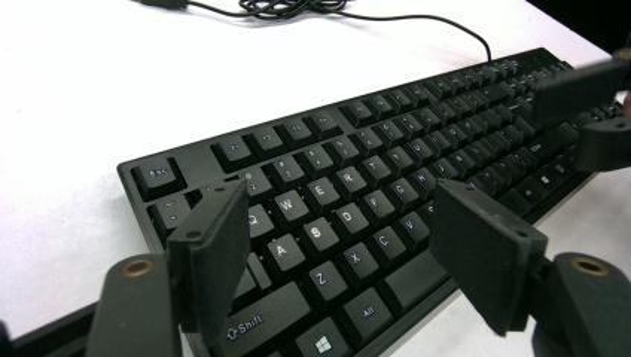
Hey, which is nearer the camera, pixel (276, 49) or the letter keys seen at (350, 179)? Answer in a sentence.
It looks like the letter keys seen at (350, 179) is nearer.

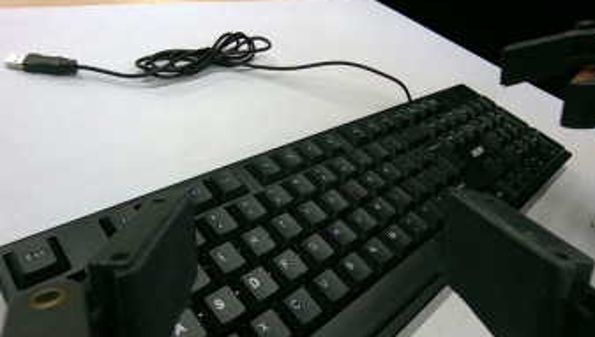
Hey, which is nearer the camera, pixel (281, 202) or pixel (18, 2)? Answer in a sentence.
It looks like pixel (281, 202) is nearer.

